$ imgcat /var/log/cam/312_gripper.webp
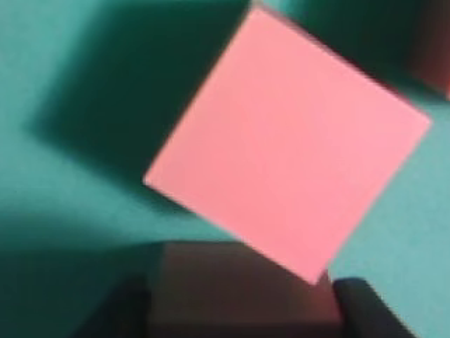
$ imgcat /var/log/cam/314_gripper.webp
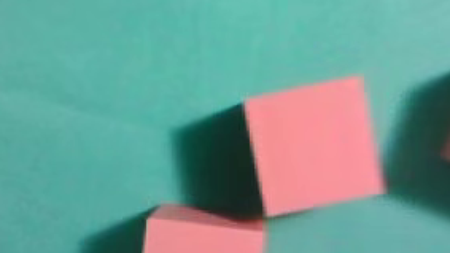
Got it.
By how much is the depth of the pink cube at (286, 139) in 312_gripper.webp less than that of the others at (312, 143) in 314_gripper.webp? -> 10 cm
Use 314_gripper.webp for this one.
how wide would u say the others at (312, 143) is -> Approximately 3 cm
